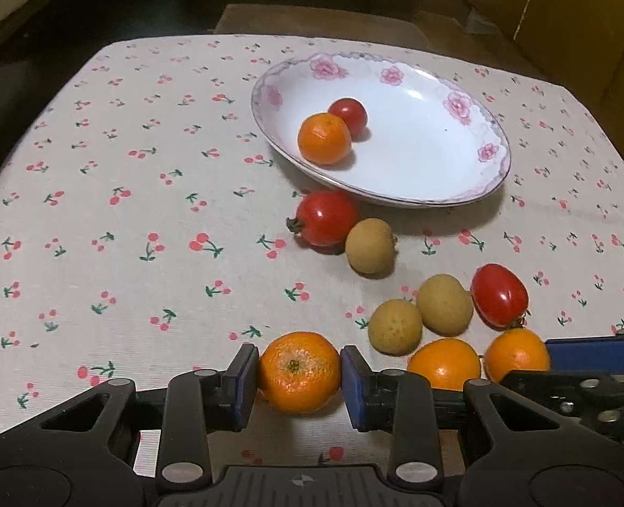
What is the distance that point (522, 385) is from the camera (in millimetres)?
152

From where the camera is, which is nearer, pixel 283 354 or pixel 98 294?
pixel 283 354

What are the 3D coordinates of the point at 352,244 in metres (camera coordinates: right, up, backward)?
(0.021, 0.005, -0.204)

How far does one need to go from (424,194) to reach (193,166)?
152 millimetres

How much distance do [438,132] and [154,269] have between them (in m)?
0.23

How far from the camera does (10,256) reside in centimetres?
18.6

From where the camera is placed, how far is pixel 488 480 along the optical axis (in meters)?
0.05

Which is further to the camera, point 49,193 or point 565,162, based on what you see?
point 565,162

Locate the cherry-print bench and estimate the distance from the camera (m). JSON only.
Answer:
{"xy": [91, 246], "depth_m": 0.201}

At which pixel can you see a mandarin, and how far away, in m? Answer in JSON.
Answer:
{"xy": [299, 372], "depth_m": 0.141}

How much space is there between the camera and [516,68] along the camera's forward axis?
1019mm

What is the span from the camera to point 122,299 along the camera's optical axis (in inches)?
7.31

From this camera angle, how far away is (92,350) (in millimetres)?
167

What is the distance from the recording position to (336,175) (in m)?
0.25

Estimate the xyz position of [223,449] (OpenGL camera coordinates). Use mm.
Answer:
(-38, -84, -152)

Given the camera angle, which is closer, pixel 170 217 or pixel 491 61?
pixel 170 217

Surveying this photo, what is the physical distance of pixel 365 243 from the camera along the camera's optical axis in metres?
0.20

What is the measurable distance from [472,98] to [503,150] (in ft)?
0.22

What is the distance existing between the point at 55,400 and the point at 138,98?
0.25 meters
